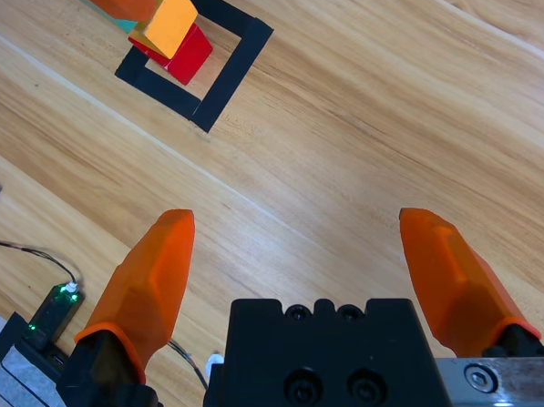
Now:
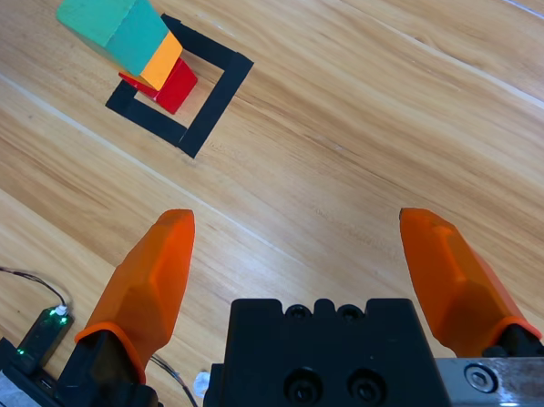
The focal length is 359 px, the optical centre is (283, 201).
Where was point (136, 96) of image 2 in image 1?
[147, 65]
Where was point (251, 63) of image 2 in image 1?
[271, 30]
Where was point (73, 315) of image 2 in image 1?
[84, 292]
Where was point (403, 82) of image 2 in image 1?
[436, 53]
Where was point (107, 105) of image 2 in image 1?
[116, 74]
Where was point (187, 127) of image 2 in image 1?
[201, 98]
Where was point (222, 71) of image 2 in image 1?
[239, 38]
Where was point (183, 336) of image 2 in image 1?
[196, 318]
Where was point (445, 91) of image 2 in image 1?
[482, 64]
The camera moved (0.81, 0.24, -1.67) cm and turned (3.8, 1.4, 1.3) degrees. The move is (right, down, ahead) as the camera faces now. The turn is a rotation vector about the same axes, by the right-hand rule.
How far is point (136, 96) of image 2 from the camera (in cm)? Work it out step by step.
Match in image 1: (147, 65)
Lens distortion: small
Without the rotation = (147, 65) rotated by (-3.8, -1.4, -1.3) degrees = (137, 94)
Parallax in y = 94 - 96 = -2 px, too small to triangulate
Estimated depth ≈ 32.8 cm
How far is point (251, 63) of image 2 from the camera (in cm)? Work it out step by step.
Match in image 1: (271, 30)
Lens distortion: small
Without the rotation = (271, 30) rotated by (-3.8, -1.4, -1.3) degrees = (259, 59)
Parallax in x = 259 - 251 = 8 px, too small to triangulate
Estimated depth ≈ 32.1 cm
